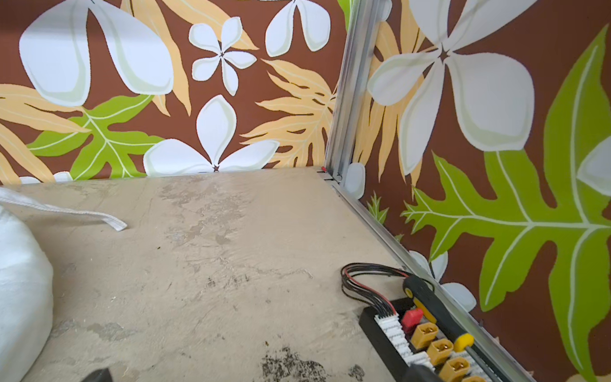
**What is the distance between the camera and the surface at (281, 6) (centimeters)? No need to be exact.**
~45 centimeters

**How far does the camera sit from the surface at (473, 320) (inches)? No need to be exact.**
~14 inches

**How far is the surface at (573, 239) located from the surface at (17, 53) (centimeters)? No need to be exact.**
~61 centimeters

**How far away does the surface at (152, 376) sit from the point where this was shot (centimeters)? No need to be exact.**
~19 centimeters

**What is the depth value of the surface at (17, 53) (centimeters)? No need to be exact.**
~33 centimeters

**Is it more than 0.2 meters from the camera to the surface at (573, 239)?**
yes

